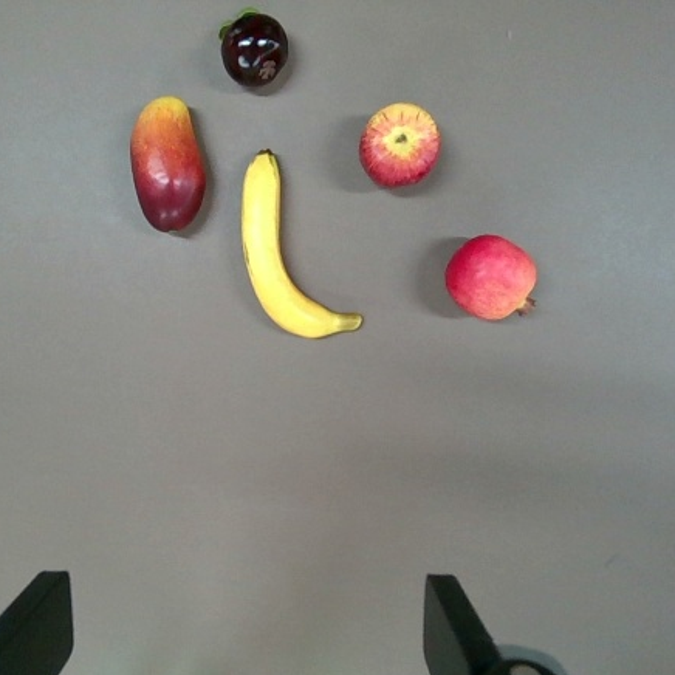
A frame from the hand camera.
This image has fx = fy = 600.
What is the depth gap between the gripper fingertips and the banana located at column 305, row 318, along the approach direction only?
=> 43.1 cm
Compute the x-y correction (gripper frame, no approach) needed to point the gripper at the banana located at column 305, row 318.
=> 3.0 cm to the right / 8.3 cm up
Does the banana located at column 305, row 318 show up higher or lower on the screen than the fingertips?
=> higher
